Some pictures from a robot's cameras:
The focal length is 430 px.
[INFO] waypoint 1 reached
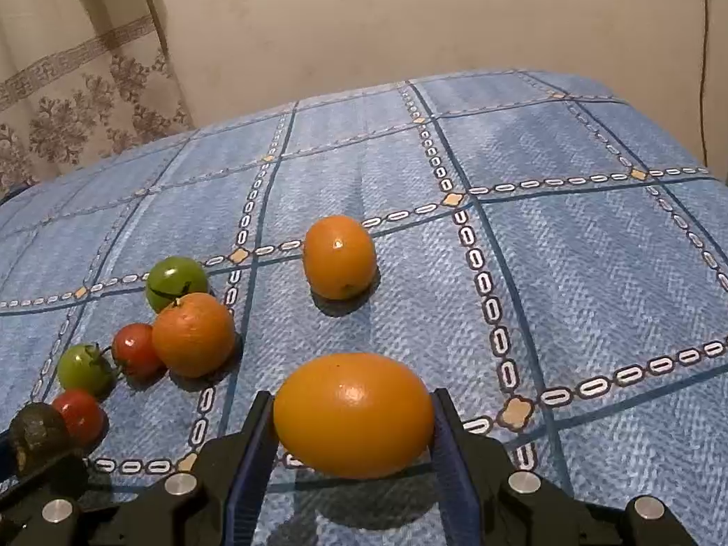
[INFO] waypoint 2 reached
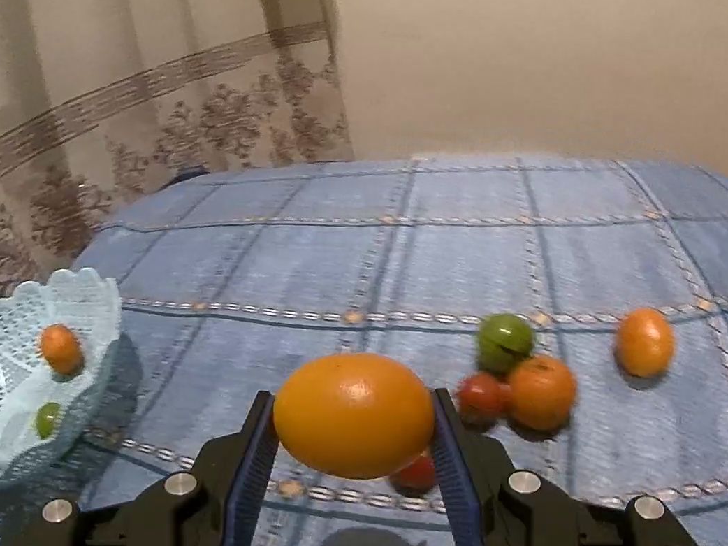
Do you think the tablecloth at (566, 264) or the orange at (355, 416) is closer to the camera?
The orange is nearer.

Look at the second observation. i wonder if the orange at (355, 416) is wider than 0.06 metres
nope

